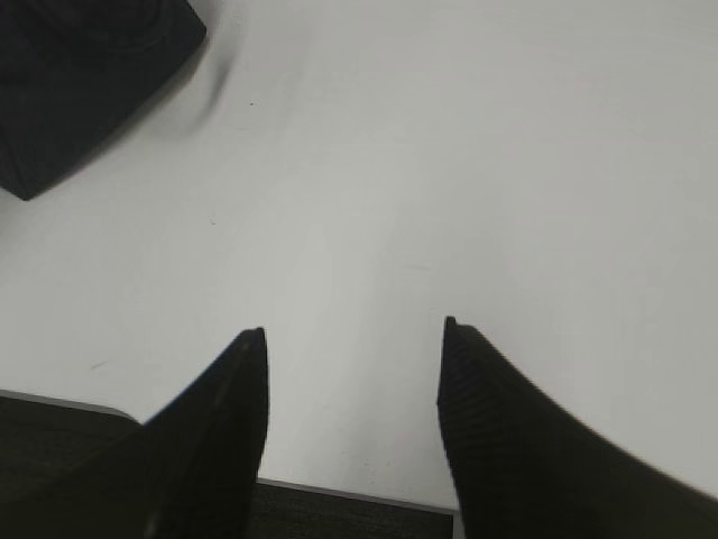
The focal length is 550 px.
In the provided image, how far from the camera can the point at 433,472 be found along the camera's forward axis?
311 mm

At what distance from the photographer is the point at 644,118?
18.18 inches

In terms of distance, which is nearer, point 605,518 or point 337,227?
point 605,518

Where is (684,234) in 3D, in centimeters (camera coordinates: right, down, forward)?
(23.2, -1.1, 39.9)

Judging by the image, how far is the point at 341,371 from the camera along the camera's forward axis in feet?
1.123

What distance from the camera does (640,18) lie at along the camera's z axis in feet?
1.748

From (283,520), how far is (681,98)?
45.4cm

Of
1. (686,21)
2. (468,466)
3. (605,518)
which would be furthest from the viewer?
(686,21)

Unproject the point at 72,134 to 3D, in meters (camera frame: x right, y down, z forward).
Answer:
(-0.213, -0.084, 0.409)

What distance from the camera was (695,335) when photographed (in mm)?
357

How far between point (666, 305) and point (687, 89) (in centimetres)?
22.3

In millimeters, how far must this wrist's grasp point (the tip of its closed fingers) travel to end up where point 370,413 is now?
220

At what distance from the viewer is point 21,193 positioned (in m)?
0.404

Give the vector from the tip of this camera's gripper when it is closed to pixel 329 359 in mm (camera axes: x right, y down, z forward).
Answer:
(-19, 44, 225)

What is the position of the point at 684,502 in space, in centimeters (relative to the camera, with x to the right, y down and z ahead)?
(3.6, 2.8, 6.2)

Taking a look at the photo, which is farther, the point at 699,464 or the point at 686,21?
the point at 686,21

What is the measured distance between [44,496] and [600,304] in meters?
0.362

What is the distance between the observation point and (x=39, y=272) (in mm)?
378

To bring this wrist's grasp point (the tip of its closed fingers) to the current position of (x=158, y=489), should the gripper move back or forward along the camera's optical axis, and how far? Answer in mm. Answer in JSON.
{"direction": "back", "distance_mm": 56}

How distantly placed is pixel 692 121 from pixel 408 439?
1.168 feet

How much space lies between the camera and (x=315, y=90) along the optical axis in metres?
0.477

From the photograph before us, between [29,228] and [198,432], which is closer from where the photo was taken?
[198,432]

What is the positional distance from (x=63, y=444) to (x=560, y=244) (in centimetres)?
34.1

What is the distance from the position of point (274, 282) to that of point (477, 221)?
0.153m

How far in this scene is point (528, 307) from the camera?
367 mm

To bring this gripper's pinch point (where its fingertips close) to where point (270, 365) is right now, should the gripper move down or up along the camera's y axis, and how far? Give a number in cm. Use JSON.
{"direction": "down", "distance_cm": 4.7}

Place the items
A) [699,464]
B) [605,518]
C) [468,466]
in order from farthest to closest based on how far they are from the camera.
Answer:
1. [699,464]
2. [468,466]
3. [605,518]
